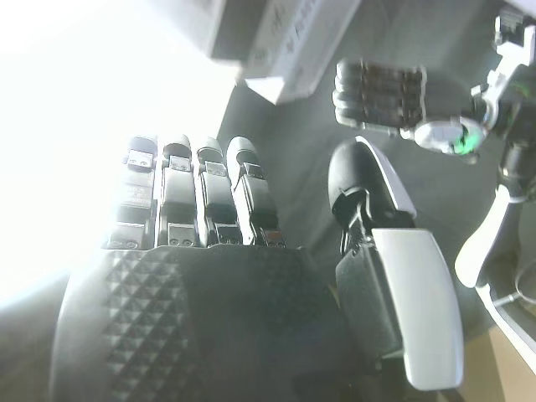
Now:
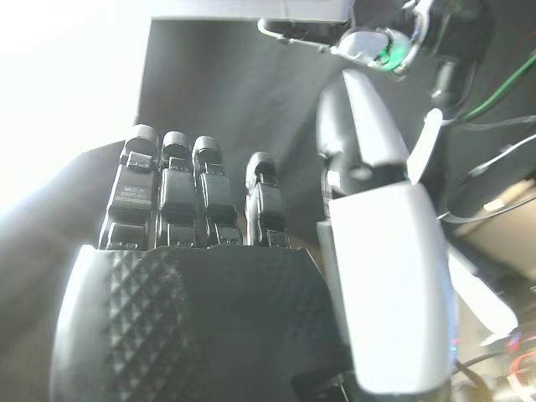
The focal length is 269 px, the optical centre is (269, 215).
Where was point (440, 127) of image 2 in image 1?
[509, 204]
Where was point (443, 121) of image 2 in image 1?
[511, 198]
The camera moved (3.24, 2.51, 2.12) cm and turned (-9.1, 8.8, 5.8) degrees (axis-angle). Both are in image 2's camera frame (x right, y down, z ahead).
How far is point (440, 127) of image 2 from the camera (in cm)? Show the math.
Same point in image 1: (509, 204)
Lens distortion: too large to triangulate
Depth ~ 43.2 cm
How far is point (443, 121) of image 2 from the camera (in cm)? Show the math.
Same point in image 1: (511, 198)
Lens distortion: too large to triangulate
Depth ~ 42.7 cm
